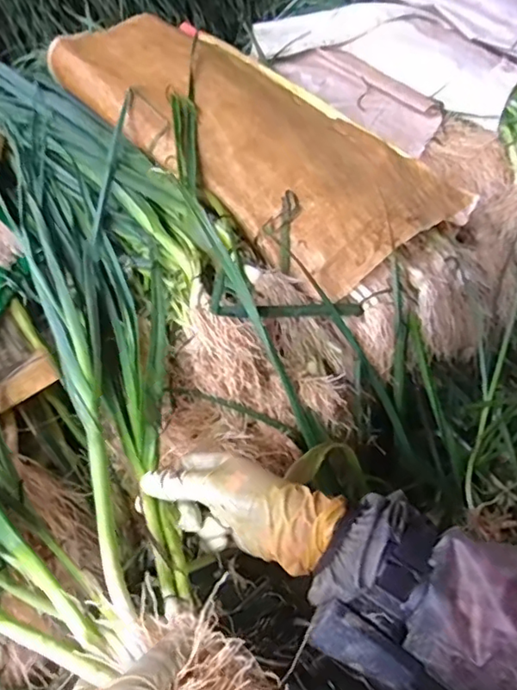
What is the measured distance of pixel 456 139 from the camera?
2.972 feet

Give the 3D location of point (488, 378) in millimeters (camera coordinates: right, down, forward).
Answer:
(336, 51, 856)

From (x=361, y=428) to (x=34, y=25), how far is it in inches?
46.66

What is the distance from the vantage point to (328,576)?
0.38m

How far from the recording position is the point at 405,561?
367mm

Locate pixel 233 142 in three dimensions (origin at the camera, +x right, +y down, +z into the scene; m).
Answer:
(-0.032, -0.249, 0.726)

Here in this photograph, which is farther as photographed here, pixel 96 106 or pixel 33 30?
pixel 33 30

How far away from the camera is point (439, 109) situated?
91.0cm

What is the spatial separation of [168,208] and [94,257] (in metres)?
0.10

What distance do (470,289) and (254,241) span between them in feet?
1.01

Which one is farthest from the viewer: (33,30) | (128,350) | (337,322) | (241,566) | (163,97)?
(33,30)

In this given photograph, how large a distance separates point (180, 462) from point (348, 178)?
1.380 feet

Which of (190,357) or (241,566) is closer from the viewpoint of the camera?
(241,566)

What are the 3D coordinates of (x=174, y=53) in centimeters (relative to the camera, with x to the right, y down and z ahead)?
(-11.7, -39.7, 80.9)

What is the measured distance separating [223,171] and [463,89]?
1.486 feet

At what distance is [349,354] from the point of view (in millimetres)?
648

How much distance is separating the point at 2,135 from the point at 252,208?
35.5cm

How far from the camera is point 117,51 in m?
0.81

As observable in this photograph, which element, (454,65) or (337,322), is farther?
(454,65)

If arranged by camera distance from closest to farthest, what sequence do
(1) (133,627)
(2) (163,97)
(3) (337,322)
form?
(1) (133,627)
(3) (337,322)
(2) (163,97)

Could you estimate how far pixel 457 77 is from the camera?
93.1cm

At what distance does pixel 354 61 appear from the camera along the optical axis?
1004 mm

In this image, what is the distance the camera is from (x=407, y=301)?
68.7cm
